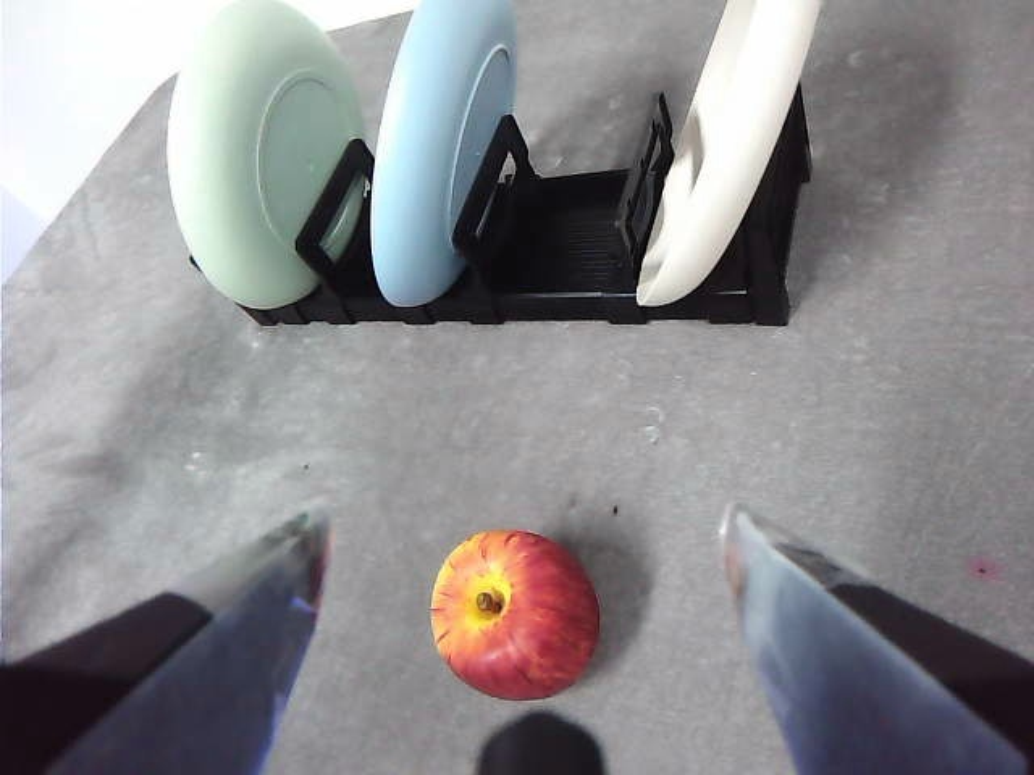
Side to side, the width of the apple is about 7 cm.
